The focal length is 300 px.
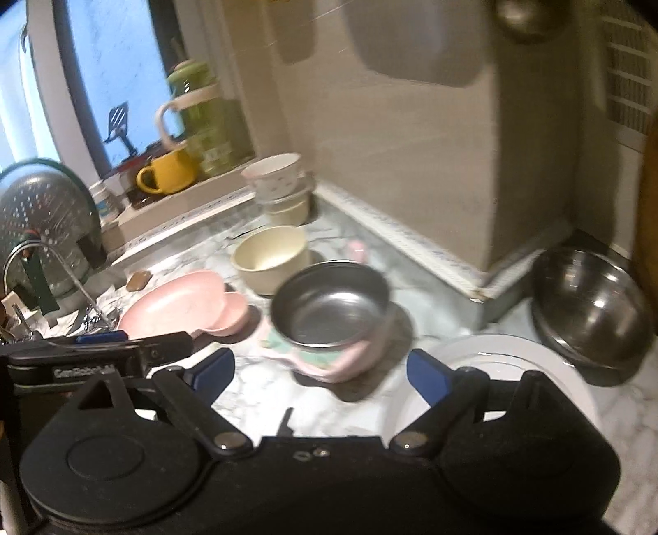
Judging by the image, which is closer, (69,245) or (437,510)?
(437,510)

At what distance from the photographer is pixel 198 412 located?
0.065 metres

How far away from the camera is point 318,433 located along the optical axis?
0.272 m

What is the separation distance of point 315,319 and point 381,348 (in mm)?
89

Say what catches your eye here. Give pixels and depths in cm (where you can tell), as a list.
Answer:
- steel mixing bowl (592, 305)
- stacked white plates (510, 362): 25.5 cm
- pink plate (181, 307): 46.7 cm
- steel-lined pink bowl (329, 317): 34.7 cm
- colander (45, 218)

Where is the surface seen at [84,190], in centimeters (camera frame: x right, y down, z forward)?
(-45.5, -16.9, 43.6)

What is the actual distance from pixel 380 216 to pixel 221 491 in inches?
16.76

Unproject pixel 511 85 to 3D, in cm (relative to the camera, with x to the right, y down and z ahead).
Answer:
(15.6, -16.0, 17.8)

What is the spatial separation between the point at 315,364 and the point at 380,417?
0.088m

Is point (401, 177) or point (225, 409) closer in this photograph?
point (225, 409)

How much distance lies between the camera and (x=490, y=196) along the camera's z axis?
0.237 meters

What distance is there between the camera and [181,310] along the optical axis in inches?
18.10

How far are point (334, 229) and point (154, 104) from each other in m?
0.502

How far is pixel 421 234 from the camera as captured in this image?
1.190 feet

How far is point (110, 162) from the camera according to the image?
1.817 ft

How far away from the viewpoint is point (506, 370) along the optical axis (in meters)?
0.254

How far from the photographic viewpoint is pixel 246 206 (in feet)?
2.101

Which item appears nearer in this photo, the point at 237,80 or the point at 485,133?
the point at 485,133
